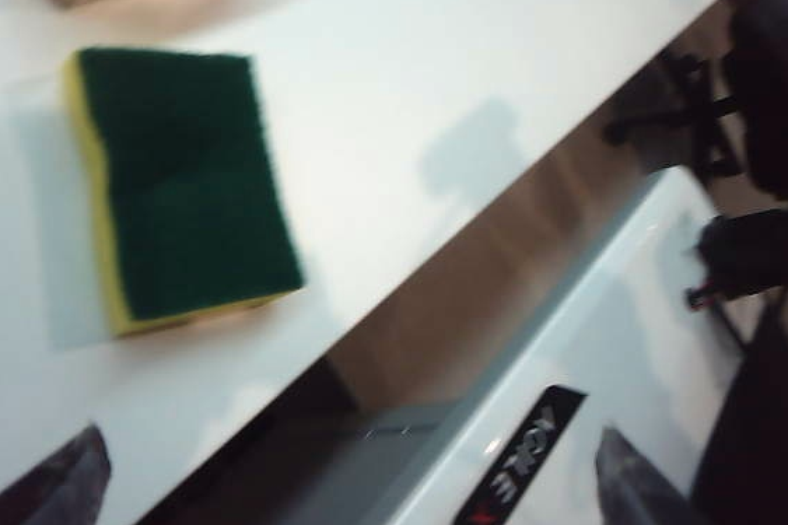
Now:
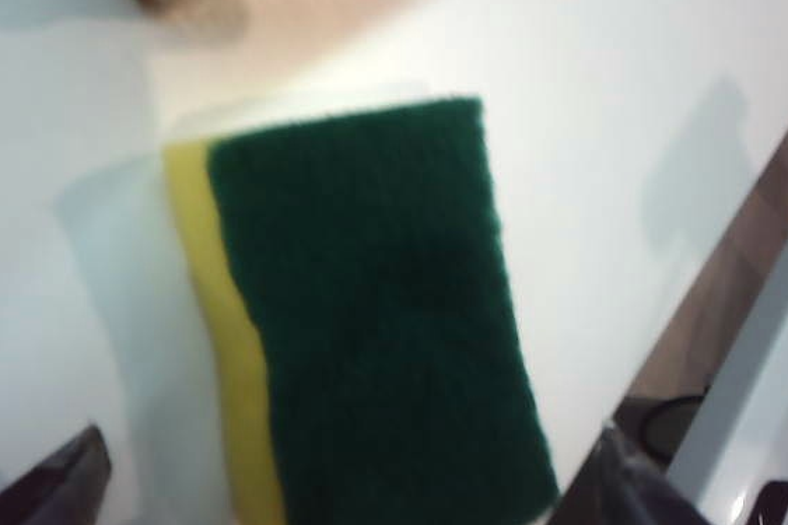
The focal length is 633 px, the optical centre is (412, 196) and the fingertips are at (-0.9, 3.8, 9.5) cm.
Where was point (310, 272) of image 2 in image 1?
[135, 120]
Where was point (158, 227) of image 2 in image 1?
[57, 110]
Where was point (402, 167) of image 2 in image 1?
[195, 82]
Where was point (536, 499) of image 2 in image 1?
[284, 281]
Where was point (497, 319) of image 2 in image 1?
[262, 178]
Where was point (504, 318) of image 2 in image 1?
[267, 178]
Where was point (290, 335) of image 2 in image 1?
[122, 148]
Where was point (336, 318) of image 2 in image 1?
[151, 148]
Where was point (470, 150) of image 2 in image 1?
[245, 83]
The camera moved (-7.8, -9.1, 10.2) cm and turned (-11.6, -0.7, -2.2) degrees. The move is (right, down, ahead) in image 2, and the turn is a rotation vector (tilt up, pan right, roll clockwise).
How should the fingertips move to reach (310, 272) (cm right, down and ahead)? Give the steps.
In image 1: (135, 120)
Lens distortion: small
Corrected for the turn = (135, 120) rotated by (11.6, 0.7, 2.2) degrees = (137, -25)
Shift in y = -25 - 272 = -297 px
Pixels from centre = -25 - 196 = -221 px
Depth = (focal length * move down - pixels from centre * move ahead) / shift = (633 * (-9.1) - (-221) * 10.2) / (-297) = (-5760.3 - (-2254.2)) / (-297) = -3506.1 / (-297) = 11.8 cm
Right of the camera = (x - centre x) * depth / focal length = (310 - 412) * 11.8 / 633 = -1.9 cm
Down from the camera = (y - centre y) * depth / focal length = (272 - 196) * 11.8 / 633 = 1.4 cm
From the fingertips = (right, down, depth) - fingertips = (-1.9, 1.4, 11.8) - (-0.9, 3.8, 9.5) = (-1.0, -2.4, 2.3) cm
Between the fingers? no
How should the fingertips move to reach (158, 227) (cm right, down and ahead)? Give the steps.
In image 1: (57, 110)
Lens distortion: small
Corrected for the turn = (57, 110) rotated by (11.6, 0.7, 2.2) degrees = (55, -39)
Shift in y = -39 - 227 = -266 px
Pixels from centre = -39 - 196 = -235 px
Depth = (focal length * move down - pixels from centre * move ahead) / shift = (633 * (-9.1) - (-235) * 10.2) / (-266) = (-5760.3 - (-2397)) / (-266) = -3363.3 / (-266) = 12.6 cm
Right of the camera = (x - centre x) * depth / focal length = (158 - 412) * 12.6 / 633 = -5.1 cm
Down from the camera = (y - centre y) * depth / focal length = (227 - 196) * 12.6 / 633 = 0.6 cm
From the fingertips = (right, down, depth) - fingertips = (-5.1, 0.6, 12.6) - (-0.9, 3.8, 9.5) = (-4.2, -3.2, 3.1) cm
Between the fingers? no
